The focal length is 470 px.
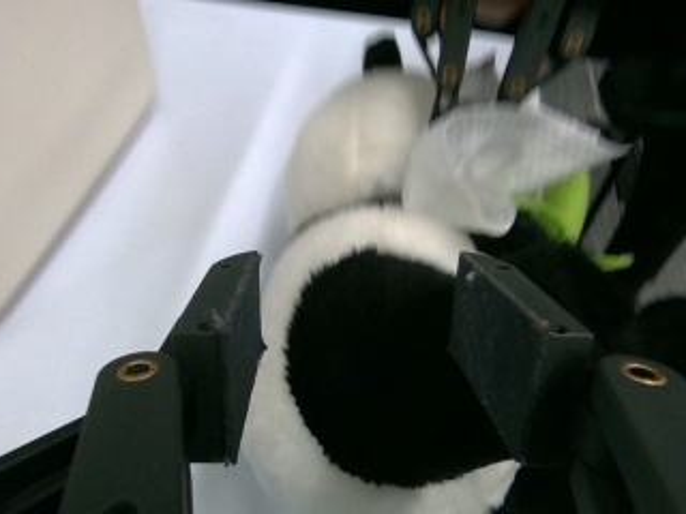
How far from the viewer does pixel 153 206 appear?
307 mm

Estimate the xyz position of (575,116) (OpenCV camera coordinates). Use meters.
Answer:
(0.706, -0.427, 1.448)

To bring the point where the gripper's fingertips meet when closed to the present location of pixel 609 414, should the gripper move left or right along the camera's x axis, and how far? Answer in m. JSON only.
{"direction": "right", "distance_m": 0.032}

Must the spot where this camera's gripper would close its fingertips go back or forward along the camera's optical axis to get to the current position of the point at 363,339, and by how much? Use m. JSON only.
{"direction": "forward", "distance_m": 0.040}

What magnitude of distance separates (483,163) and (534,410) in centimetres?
11.0

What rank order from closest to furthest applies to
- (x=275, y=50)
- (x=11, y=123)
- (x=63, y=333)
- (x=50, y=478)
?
(x=50, y=478)
(x=11, y=123)
(x=63, y=333)
(x=275, y=50)

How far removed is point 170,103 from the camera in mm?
362

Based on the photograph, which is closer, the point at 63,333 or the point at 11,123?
the point at 11,123

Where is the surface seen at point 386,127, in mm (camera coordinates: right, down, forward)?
(18, -53, 193)

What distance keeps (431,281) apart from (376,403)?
1.73 inches

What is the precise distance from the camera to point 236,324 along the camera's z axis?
0.269ft

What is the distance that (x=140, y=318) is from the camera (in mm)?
264

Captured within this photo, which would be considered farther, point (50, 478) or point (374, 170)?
point (374, 170)

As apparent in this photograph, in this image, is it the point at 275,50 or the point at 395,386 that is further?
the point at 275,50

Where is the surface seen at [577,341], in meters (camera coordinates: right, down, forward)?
(0.035, 0.013, 0.072)

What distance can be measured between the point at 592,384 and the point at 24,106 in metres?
0.267

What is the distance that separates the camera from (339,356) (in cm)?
15.4

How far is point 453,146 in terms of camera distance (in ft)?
0.534

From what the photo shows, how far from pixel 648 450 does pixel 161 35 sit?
46.3 cm

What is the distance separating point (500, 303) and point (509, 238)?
0.327ft

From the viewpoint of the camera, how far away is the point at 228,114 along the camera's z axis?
362mm

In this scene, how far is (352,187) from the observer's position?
193 millimetres

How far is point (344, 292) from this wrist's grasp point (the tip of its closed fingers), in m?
0.046

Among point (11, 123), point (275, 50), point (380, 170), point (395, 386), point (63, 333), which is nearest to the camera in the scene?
point (395, 386)

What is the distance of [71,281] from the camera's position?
0.891ft

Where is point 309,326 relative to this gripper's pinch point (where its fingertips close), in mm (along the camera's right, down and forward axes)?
(-15, 16, 45)

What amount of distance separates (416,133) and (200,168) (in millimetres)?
192
